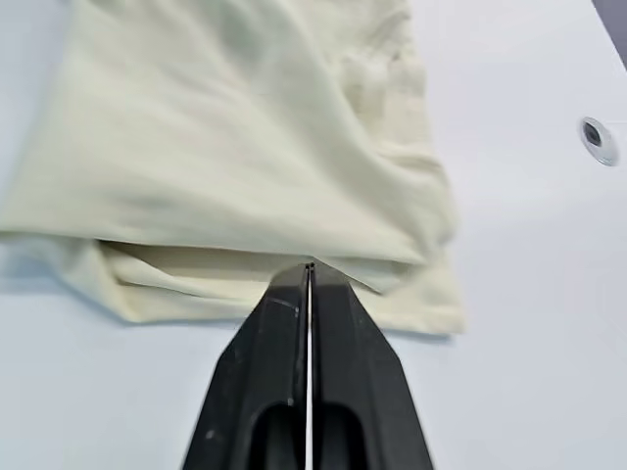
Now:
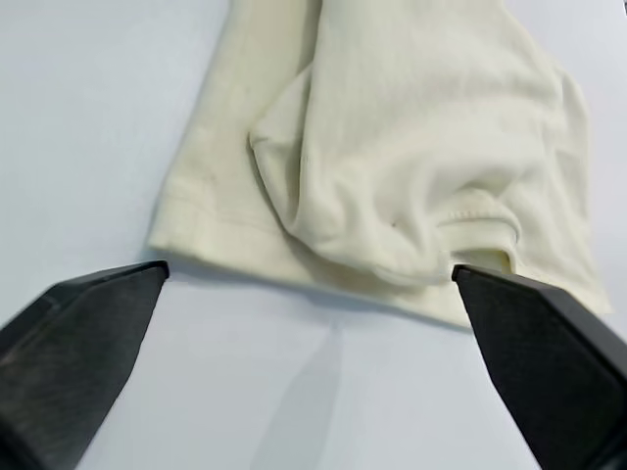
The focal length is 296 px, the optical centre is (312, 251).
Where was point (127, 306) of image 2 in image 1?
on the gripper
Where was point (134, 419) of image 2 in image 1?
out of view
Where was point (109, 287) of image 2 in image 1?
on the gripper
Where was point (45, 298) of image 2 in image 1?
on the gripper
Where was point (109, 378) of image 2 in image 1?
on the gripper
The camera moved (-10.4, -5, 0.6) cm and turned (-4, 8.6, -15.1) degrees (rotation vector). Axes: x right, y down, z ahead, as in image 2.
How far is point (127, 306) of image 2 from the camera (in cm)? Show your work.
In image 1: it moves with the camera, so can't triangulate
Estimated depth ≈ 8.0 cm
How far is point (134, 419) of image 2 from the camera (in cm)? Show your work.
In image 1: out of view, so can't triangulate
Estimated depth ≈ 8.6 cm
